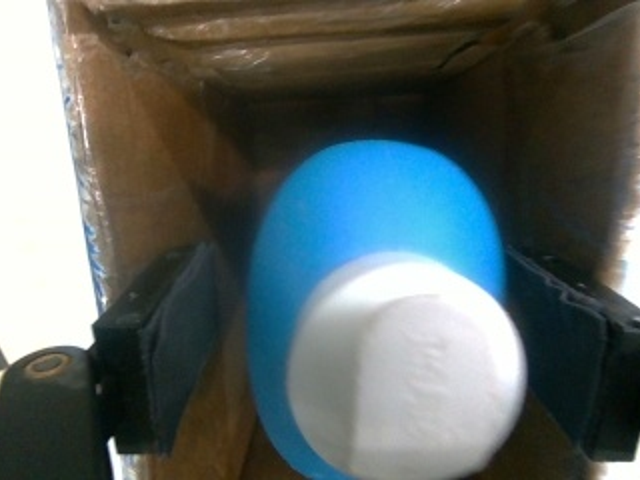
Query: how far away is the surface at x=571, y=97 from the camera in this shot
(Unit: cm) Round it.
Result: 9 cm
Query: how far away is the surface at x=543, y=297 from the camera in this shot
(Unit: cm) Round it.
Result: 8 cm
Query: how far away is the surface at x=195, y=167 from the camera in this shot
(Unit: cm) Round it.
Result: 13 cm
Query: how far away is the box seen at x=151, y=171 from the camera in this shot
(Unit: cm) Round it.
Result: 10 cm
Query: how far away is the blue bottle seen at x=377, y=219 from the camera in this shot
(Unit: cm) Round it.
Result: 6 cm
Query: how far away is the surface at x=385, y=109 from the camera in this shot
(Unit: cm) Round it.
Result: 23 cm
